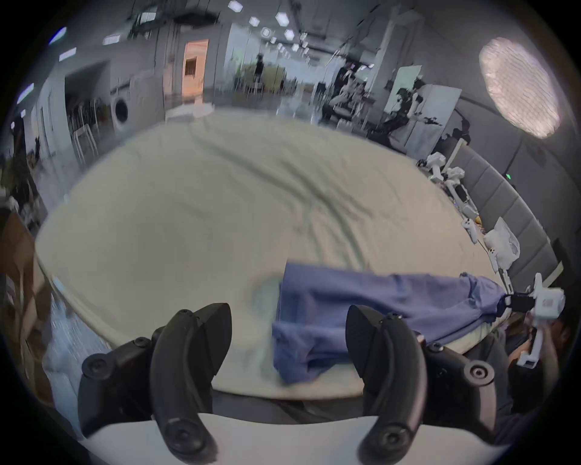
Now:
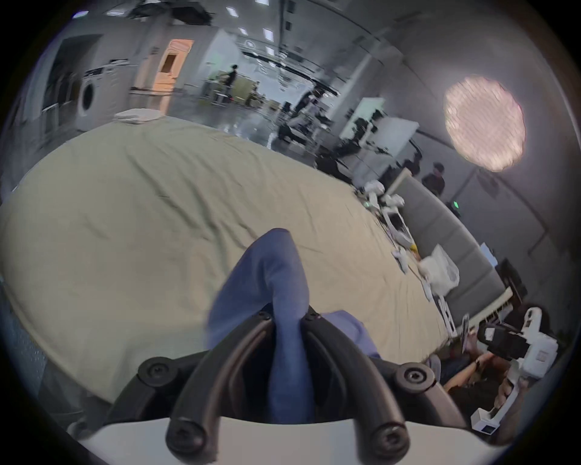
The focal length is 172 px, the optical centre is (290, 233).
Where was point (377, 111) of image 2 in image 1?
[418, 79]
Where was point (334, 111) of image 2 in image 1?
[372, 84]
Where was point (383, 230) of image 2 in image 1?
[451, 202]
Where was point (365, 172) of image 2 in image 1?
[418, 145]
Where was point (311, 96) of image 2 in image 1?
[348, 72]
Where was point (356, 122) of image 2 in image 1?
[399, 93]
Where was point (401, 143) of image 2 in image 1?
[448, 111]
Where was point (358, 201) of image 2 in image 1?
[423, 174]
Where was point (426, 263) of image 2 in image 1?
[491, 236]
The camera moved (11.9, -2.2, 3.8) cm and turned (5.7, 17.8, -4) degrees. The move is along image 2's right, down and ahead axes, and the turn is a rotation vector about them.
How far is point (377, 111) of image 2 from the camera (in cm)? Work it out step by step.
In image 1: (418, 79)
Lens distortion: too large to triangulate
Estimated depth: about 209.4 cm
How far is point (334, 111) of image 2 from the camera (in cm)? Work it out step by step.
In image 1: (372, 84)
Lens distortion: too large to triangulate
Estimated depth: about 452.7 cm
